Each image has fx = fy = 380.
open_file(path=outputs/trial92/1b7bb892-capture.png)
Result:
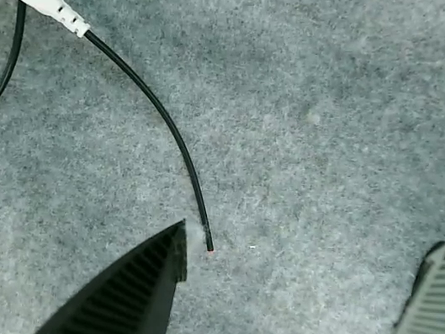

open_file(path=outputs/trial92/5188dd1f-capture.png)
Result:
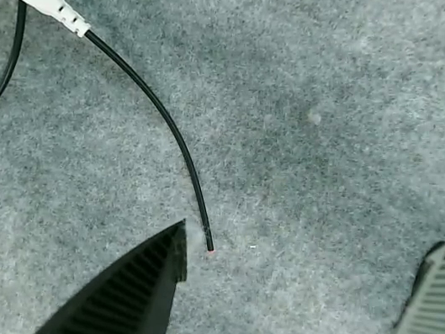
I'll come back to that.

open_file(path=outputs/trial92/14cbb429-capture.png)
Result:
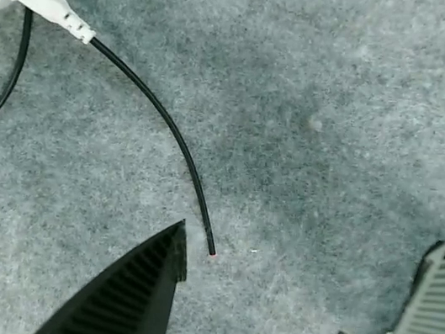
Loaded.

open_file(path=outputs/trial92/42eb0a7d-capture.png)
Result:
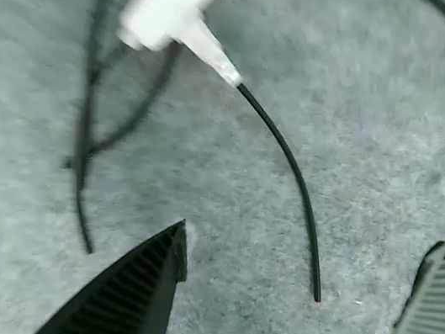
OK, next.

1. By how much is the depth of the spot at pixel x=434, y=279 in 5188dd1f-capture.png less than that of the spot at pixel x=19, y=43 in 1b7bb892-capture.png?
0.090 m.
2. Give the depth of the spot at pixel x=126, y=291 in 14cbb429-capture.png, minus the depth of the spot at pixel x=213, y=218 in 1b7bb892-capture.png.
-0.103 m.
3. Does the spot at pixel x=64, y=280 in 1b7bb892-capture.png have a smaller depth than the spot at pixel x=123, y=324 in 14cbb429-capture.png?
No.
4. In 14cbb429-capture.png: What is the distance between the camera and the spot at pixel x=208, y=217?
0.199 m.
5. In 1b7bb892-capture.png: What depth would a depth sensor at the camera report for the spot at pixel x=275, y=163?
0.193 m.
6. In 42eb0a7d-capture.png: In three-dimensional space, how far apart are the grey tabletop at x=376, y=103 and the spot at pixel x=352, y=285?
0.094 m.
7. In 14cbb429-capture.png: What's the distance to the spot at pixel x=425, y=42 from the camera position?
0.186 m.
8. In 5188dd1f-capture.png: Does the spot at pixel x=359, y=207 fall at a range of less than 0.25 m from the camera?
Yes.
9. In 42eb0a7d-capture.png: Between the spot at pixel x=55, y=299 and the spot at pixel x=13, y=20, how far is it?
0.158 m.
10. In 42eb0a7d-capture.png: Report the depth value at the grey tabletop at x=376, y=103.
0.194 m.
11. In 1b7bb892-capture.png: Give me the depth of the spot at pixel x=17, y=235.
0.204 m.
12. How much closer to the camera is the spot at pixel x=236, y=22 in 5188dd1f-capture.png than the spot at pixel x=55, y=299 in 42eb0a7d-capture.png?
0.029 m.
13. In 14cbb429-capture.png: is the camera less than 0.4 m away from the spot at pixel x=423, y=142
Yes.
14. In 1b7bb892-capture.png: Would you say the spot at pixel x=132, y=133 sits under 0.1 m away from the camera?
No.
